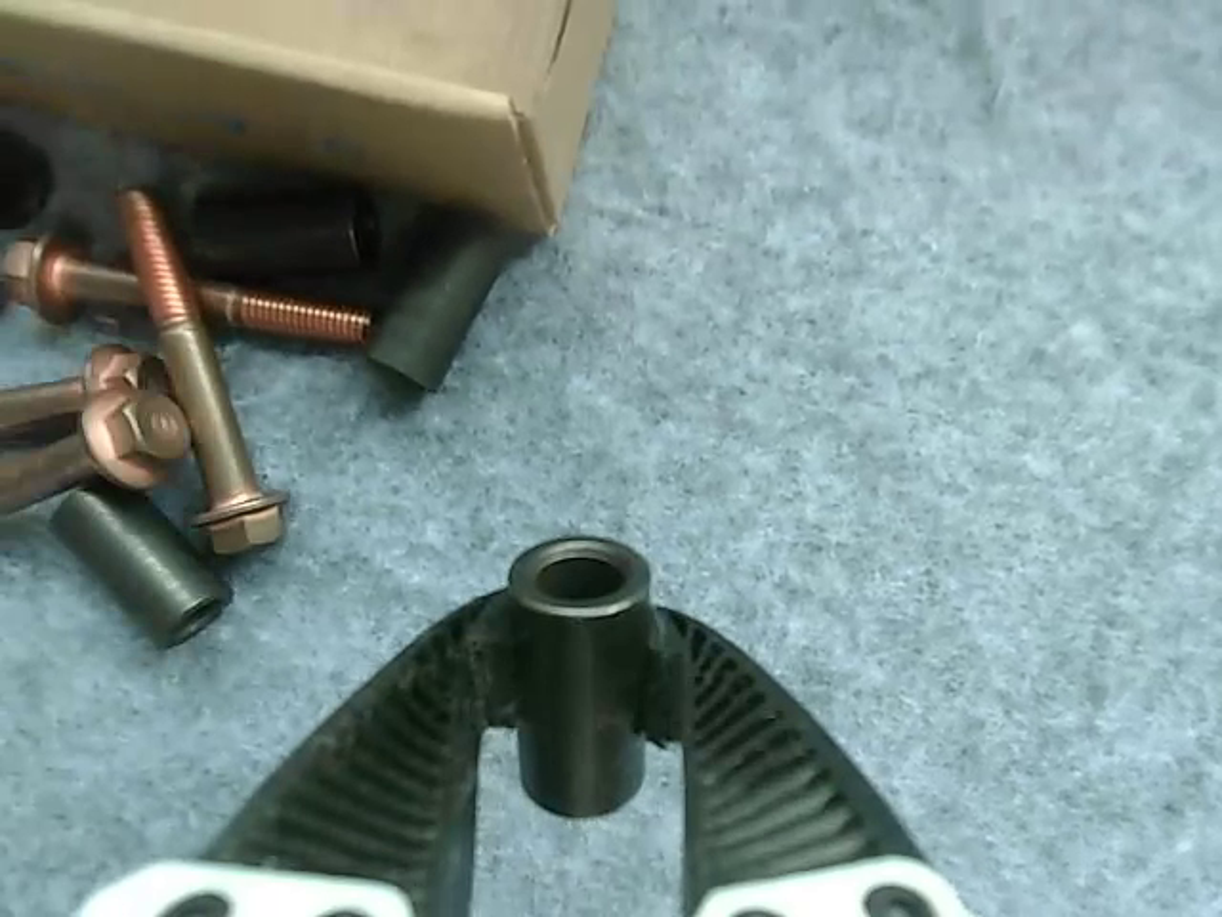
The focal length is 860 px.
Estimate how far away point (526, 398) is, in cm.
18.7
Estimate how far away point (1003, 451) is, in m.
0.184
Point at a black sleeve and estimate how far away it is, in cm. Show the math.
Pixel: (579, 658)
Endpoints: (579, 536), (595, 817)
Apparent span = sqrt((595 - 579)**2 + (817 - 536)**2) = 281 px
True span ~ 3.9 cm
Distance = focal length * true span / apparent span = 860 * 3.9 / 281 = 11.9 cm
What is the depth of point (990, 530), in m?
0.183
